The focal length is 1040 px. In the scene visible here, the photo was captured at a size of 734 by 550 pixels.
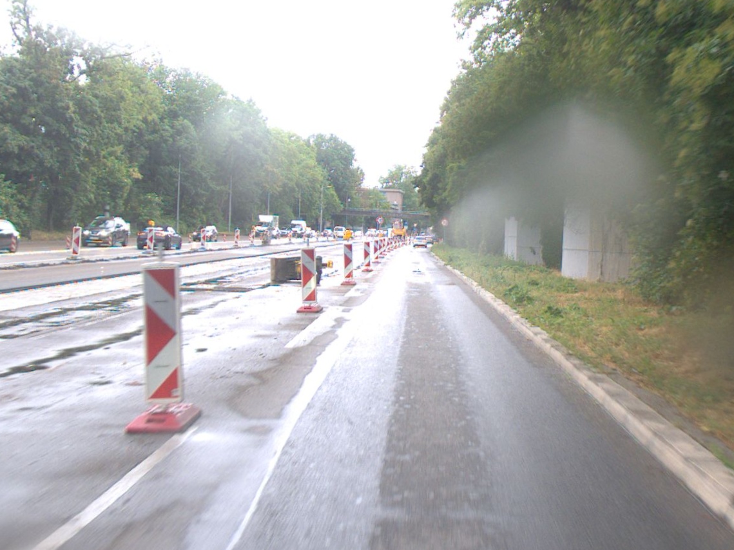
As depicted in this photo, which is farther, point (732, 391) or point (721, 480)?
point (732, 391)

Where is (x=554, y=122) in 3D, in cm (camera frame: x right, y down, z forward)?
(586, -457, 3210)

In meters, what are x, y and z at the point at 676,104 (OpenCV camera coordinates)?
(2.61, -1.37, 8.56)

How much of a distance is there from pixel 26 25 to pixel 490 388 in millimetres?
72166

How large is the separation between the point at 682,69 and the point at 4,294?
62.3 feet

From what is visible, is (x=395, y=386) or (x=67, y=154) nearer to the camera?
(x=395, y=386)

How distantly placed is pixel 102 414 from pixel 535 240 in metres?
42.8

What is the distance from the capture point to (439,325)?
1825 centimetres

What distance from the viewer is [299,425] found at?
864 cm

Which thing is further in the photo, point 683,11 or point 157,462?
point 683,11

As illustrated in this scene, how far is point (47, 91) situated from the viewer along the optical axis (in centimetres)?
6343

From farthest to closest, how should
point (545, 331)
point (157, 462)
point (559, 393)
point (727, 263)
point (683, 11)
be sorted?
point (545, 331), point (727, 263), point (559, 393), point (683, 11), point (157, 462)

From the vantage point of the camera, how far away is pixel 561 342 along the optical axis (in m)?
13.8

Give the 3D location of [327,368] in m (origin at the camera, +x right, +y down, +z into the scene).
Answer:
(-0.45, 1.05, 12.47)

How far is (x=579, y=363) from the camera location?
11.6 metres

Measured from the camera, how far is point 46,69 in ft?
213

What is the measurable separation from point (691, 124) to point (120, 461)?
195 inches

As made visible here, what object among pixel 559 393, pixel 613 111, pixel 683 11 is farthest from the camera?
pixel 559 393

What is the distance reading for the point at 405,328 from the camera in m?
17.5

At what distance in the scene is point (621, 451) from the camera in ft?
24.4

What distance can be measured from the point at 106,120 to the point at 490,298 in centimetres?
5396

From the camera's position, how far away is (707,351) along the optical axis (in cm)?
1177

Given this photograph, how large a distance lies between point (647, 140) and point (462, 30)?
26914 millimetres
